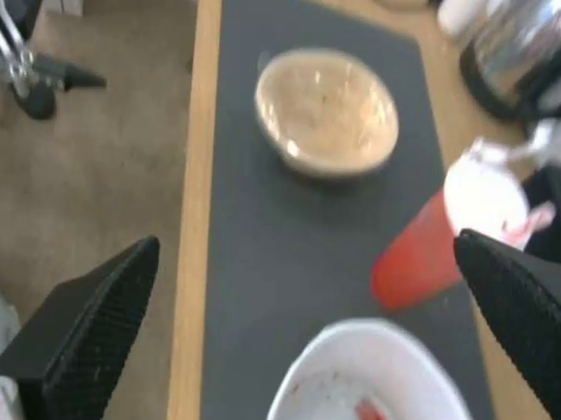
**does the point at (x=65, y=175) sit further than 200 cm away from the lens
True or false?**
False.

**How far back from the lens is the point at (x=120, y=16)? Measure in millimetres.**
Around 1510 mm.

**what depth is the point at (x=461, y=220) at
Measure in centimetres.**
It's about 34.1 cm away.

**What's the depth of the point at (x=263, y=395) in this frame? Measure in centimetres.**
Close to 40.2 cm.

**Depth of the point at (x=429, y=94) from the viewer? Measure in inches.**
27.1 in or so.

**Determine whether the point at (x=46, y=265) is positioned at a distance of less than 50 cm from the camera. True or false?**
False.

